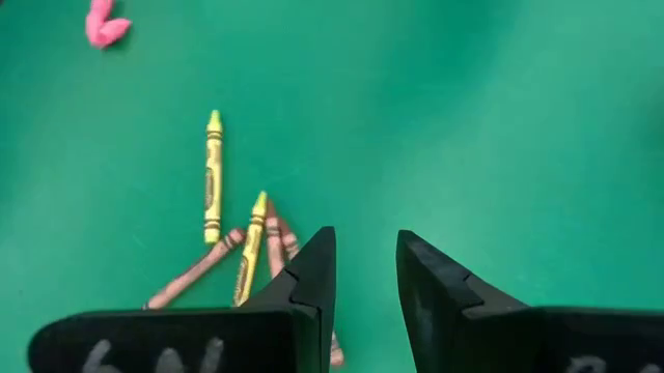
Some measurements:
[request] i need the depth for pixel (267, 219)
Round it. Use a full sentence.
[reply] The image puts pixel (267, 219) at a depth of 22cm.
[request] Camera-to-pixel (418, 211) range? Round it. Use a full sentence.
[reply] The range from the camera to pixel (418, 211) is 22cm.
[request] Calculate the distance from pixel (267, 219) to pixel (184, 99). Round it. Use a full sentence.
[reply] The vector from pixel (267, 219) to pixel (184, 99) has a length of 12cm.
